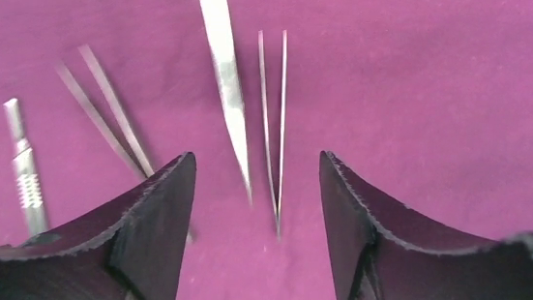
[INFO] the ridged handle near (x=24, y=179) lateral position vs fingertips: 0.13 metres left
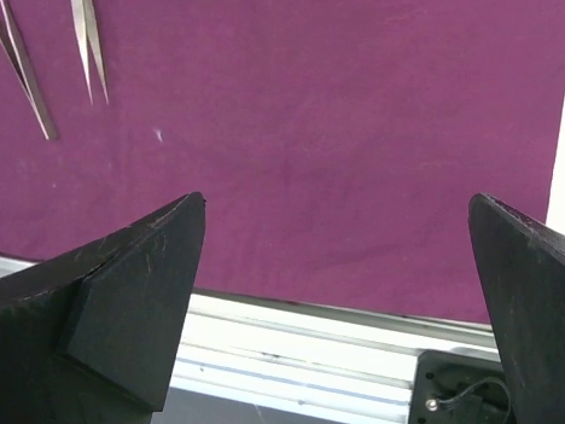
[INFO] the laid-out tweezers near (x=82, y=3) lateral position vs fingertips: 0.18 metres left
